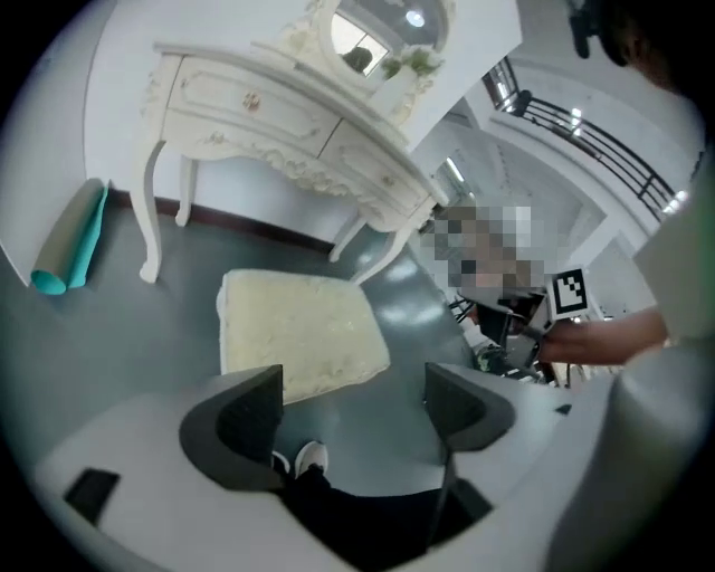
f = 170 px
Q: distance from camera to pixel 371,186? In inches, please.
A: around 18.2 in
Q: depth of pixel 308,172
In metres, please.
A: around 0.392 m
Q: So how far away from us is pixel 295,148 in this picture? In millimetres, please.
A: around 333 mm
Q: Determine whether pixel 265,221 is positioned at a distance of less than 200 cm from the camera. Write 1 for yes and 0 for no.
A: 1
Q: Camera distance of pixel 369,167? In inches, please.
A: around 16.3 in
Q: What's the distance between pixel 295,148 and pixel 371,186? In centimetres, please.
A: around 23.7 cm
